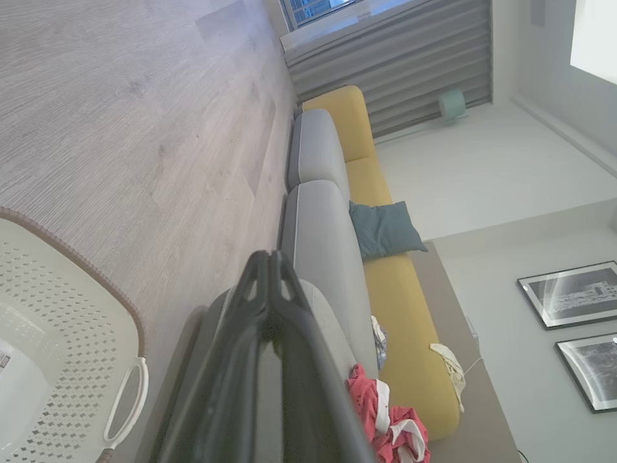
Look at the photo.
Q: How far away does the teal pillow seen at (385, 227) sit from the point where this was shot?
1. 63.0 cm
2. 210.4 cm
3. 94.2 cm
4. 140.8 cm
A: 2. 210.4 cm
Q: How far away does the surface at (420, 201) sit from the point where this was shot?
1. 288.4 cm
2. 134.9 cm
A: 1. 288.4 cm
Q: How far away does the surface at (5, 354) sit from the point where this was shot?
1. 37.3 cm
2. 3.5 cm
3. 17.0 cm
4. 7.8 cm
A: 1. 37.3 cm
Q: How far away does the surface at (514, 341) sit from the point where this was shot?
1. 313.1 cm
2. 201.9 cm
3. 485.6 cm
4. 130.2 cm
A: 2. 201.9 cm
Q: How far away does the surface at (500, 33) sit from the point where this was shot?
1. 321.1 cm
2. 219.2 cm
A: 1. 321.1 cm
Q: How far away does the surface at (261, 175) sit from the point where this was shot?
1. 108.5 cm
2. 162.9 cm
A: 2. 162.9 cm
